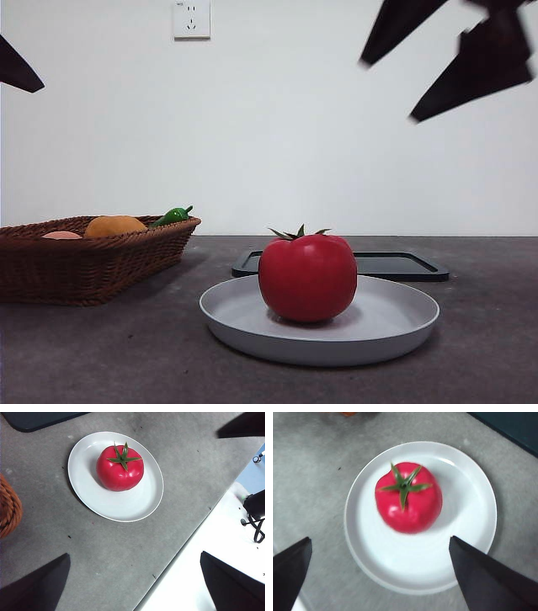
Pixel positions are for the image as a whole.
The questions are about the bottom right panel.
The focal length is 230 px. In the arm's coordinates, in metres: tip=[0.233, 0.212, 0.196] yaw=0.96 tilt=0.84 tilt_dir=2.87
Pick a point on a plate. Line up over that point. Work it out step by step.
Plate: at (467, 535)
Where the gripper would land: (429, 567)
Offset right in the picture ≈ 0.046 m
Offset up in the picture ≈ 0.035 m
Picture right, in the arm's axes = (cos(yaw), sin(yaw)) = (cos(0.96), sin(0.96)) = (0.574, 0.819)
Picture up, in the arm's axes = (-sin(yaw), cos(yaw)) = (-0.819, 0.574)
Move = offset right * picture right + offset up * picture up = 0.046 * (0.574, 0.819) + 0.035 * (-0.819, 0.574) = (-0.002, 0.058) m
New position = tip + move = (0.233, 0.212) + (-0.002, 0.058) = (0.231, 0.270) m
Distance to move = sqrt((-0.002)^2 + 0.058^2) = 0.058 m
Lined up already (within 0.02 m)? 0.058 >= 0.02, so no
